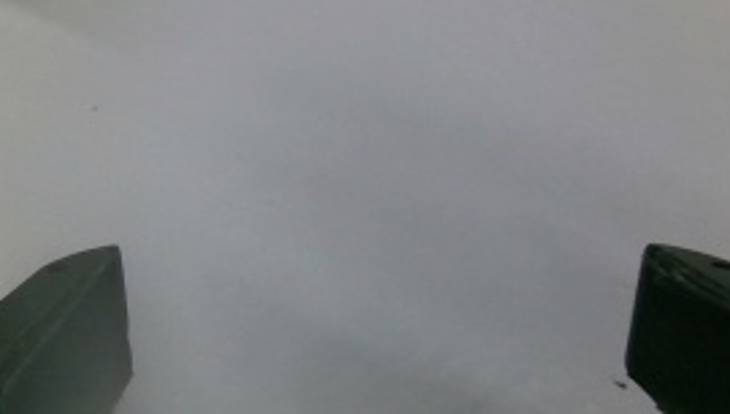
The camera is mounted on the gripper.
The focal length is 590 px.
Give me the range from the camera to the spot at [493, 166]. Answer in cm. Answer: 17
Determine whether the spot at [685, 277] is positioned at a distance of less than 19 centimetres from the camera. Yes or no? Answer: Yes.
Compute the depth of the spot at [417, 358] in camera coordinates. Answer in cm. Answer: 14
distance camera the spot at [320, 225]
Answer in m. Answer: 0.16
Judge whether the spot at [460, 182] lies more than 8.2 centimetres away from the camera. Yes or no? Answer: Yes.
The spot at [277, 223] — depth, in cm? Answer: 16
